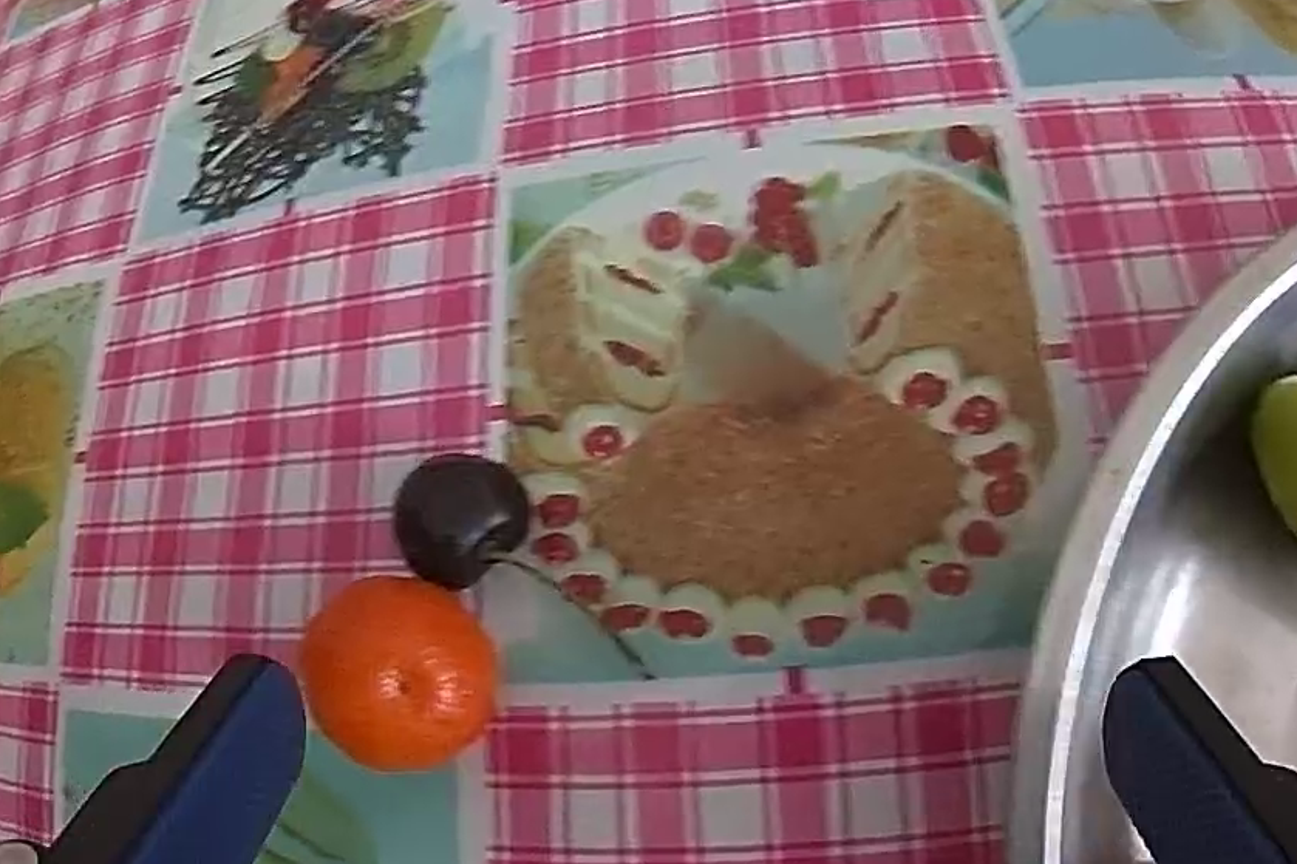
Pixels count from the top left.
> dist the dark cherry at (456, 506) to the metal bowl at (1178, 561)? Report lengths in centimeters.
~13.3 centimetres
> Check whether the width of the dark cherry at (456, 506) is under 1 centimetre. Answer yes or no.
No
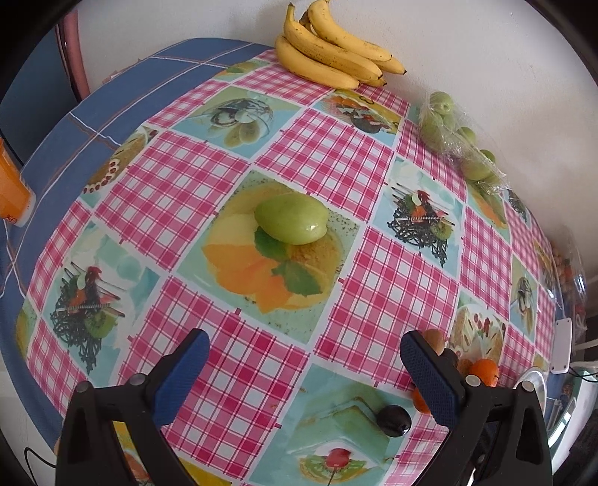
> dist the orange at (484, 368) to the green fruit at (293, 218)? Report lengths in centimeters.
~22.6 centimetres
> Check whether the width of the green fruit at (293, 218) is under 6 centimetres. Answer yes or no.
Yes
